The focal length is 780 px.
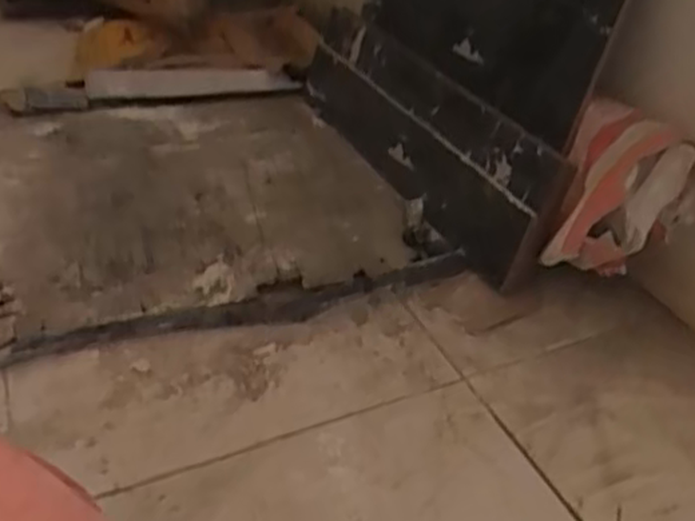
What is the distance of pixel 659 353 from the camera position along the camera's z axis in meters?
0.805

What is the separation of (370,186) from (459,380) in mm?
373

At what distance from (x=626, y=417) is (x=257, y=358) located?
14.25 inches

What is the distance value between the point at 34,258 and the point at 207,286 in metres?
0.194

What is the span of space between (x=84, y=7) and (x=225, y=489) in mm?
978

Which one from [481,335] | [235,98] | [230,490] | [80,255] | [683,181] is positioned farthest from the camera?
[235,98]

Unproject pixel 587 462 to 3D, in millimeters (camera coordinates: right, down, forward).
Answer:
(211, 178, 679)

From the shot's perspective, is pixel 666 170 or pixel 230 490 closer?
pixel 230 490

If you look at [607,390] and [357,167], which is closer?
[607,390]

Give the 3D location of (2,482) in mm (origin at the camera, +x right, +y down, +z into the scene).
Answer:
(-117, 75, 269)

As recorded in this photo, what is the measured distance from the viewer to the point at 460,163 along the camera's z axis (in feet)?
3.125

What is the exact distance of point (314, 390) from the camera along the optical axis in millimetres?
751

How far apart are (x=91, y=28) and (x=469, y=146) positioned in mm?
760

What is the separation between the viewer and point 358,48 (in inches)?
48.72

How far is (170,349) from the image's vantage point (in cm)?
78.6

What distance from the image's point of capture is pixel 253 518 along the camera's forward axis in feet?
2.077

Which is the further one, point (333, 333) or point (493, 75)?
point (493, 75)

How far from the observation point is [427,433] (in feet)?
2.316

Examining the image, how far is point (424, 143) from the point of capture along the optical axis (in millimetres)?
1018

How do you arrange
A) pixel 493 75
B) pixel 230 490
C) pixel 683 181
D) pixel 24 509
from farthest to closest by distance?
pixel 493 75 > pixel 683 181 > pixel 230 490 > pixel 24 509

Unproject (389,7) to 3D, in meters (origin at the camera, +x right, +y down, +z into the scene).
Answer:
(0.066, -0.396, 1.220)

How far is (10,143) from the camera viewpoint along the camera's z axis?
3.468 ft

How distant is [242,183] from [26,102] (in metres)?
0.315
